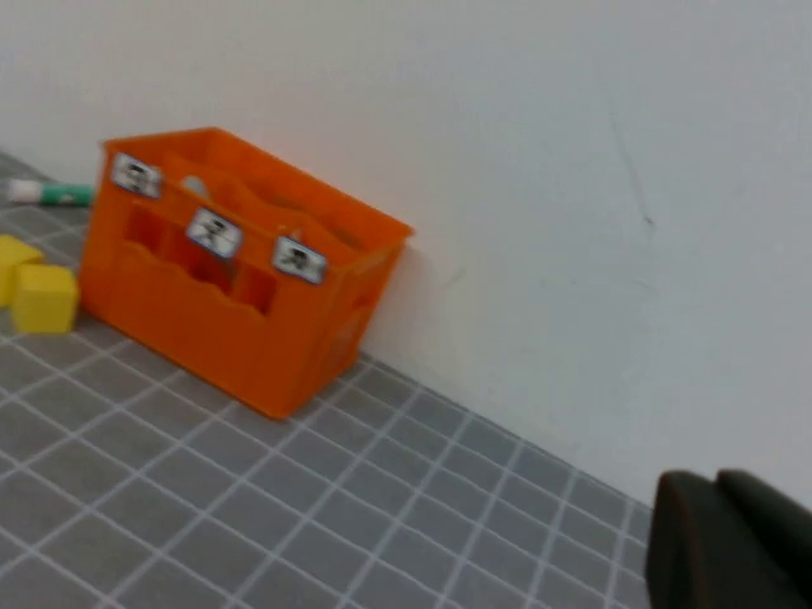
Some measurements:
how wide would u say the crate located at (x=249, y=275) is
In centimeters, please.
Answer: 21.9 cm
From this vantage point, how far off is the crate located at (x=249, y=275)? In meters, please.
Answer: 0.528 m
